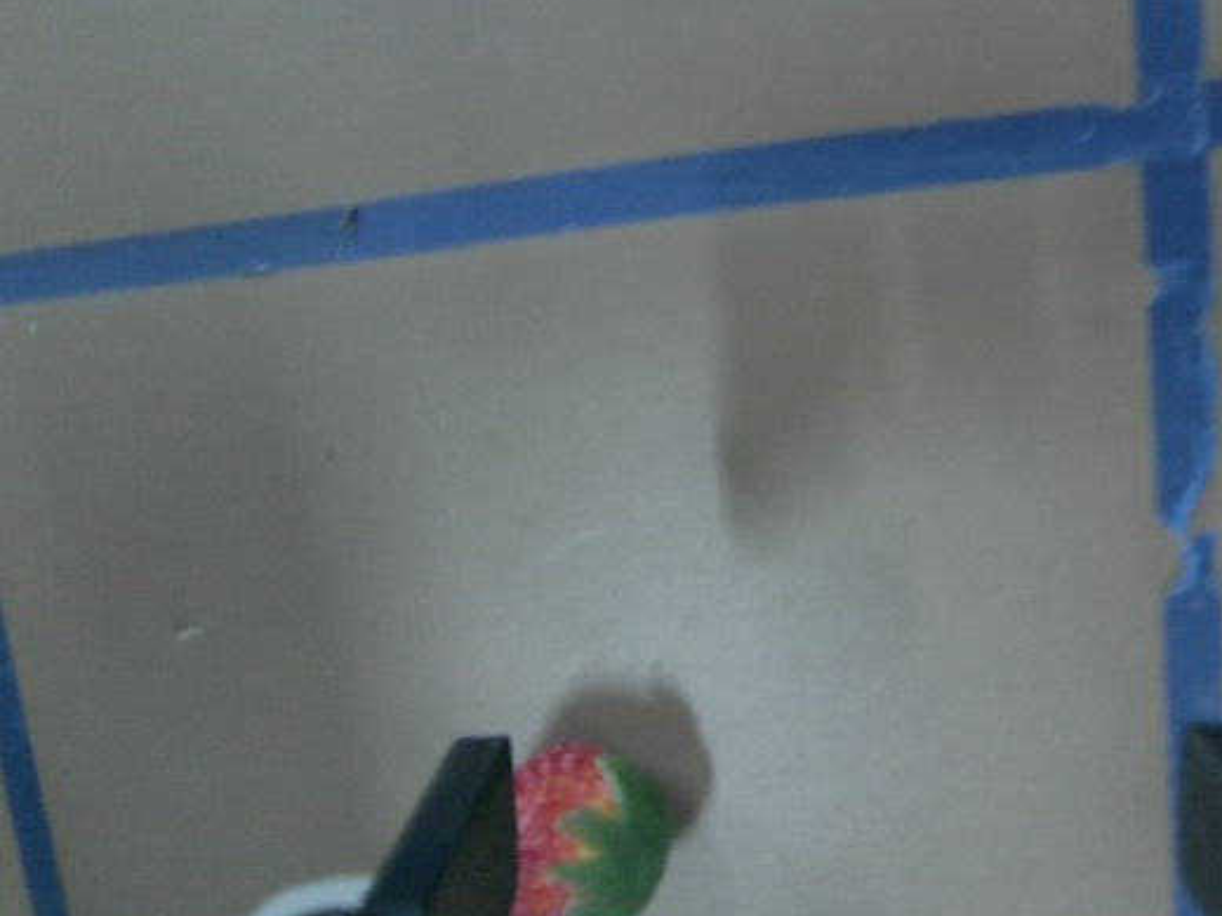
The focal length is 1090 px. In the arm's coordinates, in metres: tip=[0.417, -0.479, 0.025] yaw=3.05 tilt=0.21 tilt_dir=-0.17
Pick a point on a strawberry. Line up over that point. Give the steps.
Strawberry: at (594, 818)
Going straight down, the gripper lands at: (863, 682)
Offset right in the image ≈ -0.043 m
Offset up in the image ≈ -0.018 m
Image right, in the arm's axes = (cos(yaw), sin(yaw)) = (cos(3.05), sin(3.05)) = (-0.996, 0.091)
Image up, in the arm's axes = (-sin(yaw), cos(yaw)) = (-0.091, -0.996)
Move = offset right × image right + offset up × image up = -0.043 × (-0.996, 0.091) + (-0.018) × (-0.091, -0.996) = (0.044, 0.014) m
Goal = tip + move = (0.417, -0.479) + (0.044, 0.014) = (0.461, -0.465) m
Length of the move = √(0.044² + 0.014²) = 0.046 m
Lined up before moving (within 0.02 m)? 0.046 ≥ 0.02, so no
